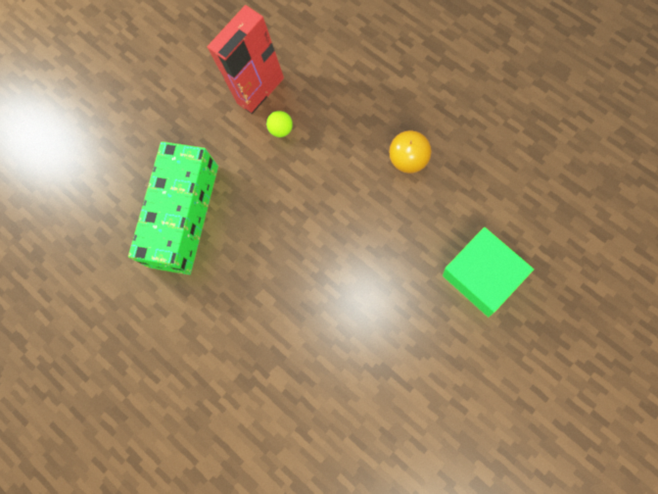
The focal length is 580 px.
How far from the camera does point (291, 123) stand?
98.2cm

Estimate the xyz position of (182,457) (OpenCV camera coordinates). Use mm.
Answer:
(-220, 316, 889)

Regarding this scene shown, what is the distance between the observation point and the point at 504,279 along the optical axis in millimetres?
846

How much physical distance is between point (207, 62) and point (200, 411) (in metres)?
0.605

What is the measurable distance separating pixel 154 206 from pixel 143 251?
7.3cm

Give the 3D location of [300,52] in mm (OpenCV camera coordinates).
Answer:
(-51, -347, 1045)

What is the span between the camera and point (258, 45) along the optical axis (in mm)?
908

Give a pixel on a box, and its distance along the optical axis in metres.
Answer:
(247,59), 0.906 metres

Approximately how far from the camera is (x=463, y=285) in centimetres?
85.6

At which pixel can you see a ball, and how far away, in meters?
[279,123], 0.968 meters

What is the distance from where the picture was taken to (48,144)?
105.1 cm

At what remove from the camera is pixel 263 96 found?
1017mm

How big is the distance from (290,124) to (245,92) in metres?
0.089

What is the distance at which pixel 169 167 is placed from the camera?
3.061 feet

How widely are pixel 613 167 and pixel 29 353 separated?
988mm

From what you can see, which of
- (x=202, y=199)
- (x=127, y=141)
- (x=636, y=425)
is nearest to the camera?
(x=636, y=425)

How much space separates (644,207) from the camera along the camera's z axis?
0.908m

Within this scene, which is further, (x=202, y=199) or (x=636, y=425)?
(x=202, y=199)

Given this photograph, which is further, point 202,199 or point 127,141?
point 127,141
